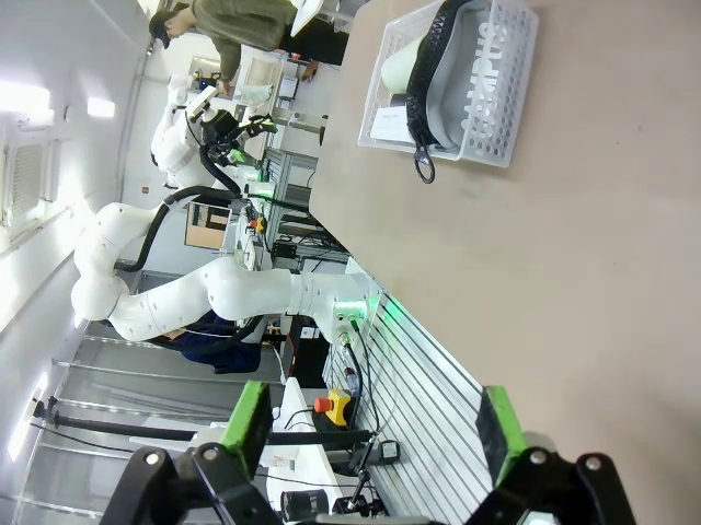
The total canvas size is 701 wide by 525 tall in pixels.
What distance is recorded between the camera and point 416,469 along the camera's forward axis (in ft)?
2.31

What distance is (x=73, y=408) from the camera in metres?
2.69

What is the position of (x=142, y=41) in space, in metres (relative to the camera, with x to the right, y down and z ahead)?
(-2.489, -2.744, 3.703)

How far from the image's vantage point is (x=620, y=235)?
268mm

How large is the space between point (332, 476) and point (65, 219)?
316.7 cm

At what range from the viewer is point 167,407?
10.407ft

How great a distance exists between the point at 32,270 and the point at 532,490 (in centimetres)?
320.4

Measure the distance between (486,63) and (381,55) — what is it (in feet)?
0.91

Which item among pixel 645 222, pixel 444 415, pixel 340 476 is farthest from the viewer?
pixel 340 476

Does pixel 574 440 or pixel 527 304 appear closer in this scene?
pixel 574 440

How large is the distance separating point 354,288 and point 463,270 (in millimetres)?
568

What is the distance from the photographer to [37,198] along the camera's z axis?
7.131ft

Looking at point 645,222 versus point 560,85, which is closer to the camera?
point 645,222

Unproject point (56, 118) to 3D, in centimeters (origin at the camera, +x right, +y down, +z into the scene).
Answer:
(-223.9, -115.4, 225.0)

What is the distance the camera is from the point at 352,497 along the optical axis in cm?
77.0

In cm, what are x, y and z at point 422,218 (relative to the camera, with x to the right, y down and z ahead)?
(10.1, -7.4, 55.3)

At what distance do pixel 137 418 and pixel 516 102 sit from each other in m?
3.60

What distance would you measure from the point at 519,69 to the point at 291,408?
122.8 cm

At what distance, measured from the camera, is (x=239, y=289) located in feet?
2.93

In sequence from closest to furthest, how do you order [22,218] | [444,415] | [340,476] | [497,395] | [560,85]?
[497,395] → [560,85] → [444,415] → [340,476] → [22,218]

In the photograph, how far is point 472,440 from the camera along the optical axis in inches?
22.44

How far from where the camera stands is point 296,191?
255.9 cm

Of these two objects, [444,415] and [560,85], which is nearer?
[560,85]
